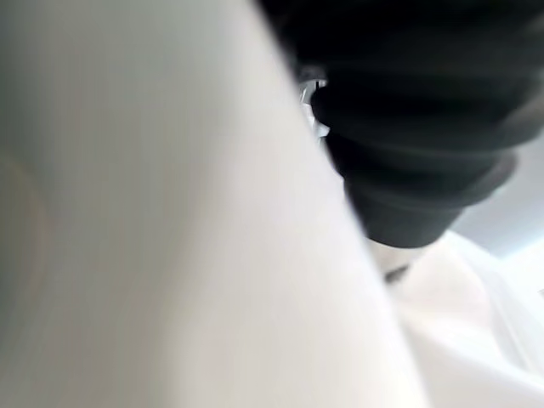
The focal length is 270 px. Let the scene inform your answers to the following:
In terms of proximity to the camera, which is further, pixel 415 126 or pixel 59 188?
pixel 59 188

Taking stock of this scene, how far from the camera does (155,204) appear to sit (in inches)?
3.65

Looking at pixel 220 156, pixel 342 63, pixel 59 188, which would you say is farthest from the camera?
pixel 59 188

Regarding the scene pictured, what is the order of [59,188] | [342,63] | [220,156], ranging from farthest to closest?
1. [59,188]
2. [220,156]
3. [342,63]

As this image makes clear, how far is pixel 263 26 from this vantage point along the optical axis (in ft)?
0.232

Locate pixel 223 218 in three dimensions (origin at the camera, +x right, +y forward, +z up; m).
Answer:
(-0.016, 0.079, 0.000)

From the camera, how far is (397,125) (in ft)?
0.236

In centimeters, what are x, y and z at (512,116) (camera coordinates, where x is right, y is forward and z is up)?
(9.1, 10.1, 3.9)

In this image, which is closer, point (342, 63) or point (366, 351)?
point (342, 63)

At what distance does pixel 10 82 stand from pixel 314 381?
0.141m

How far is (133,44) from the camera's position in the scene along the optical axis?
0.090 metres

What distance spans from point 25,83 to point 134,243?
0.099m

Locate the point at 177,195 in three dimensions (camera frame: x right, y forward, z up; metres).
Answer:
(-0.035, 0.093, 0.008)

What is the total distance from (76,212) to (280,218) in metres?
0.109

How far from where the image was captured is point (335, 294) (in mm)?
92

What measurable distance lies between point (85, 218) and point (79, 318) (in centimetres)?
7.3

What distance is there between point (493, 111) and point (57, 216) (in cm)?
19.8

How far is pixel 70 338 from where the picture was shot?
7.4cm

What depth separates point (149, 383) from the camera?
0.274 feet

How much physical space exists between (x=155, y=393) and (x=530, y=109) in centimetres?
16.5

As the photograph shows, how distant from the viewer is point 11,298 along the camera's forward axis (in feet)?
0.248

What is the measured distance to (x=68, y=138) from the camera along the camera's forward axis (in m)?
0.122

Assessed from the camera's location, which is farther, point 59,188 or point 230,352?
point 59,188
